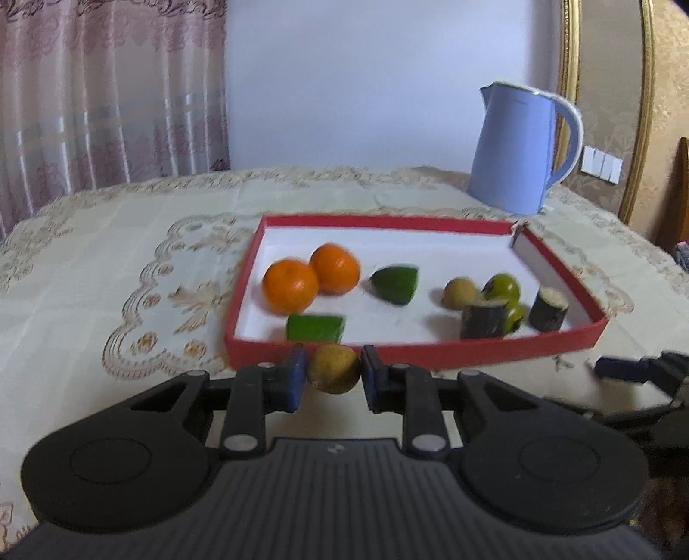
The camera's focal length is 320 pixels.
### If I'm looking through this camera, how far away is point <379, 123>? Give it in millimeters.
1071 mm

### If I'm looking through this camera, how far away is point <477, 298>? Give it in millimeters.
259 mm

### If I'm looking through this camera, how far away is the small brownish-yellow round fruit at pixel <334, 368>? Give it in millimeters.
136 mm

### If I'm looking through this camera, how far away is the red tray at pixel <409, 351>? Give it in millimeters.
192 mm

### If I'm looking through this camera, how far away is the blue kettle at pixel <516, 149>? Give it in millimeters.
459 mm

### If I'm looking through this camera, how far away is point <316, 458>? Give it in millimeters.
57 mm

